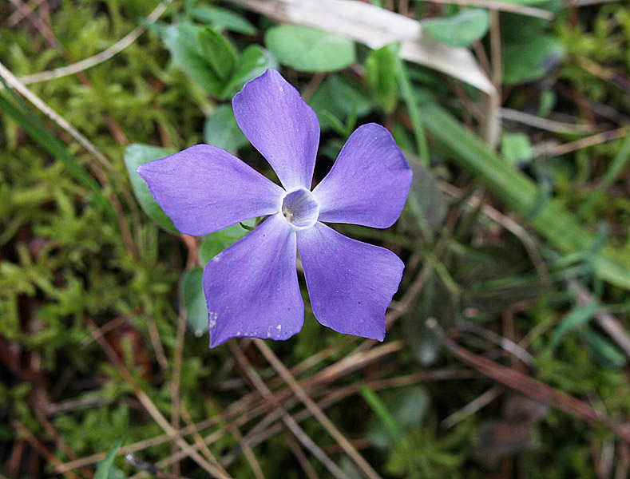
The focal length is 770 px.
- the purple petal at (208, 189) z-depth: 3.2 in.
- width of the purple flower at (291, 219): 1.2 in.
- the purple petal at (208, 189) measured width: 0.4 in.
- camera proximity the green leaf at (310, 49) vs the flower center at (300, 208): The flower center.
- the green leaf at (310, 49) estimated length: 0.5 in.
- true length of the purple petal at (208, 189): 0.6 in.
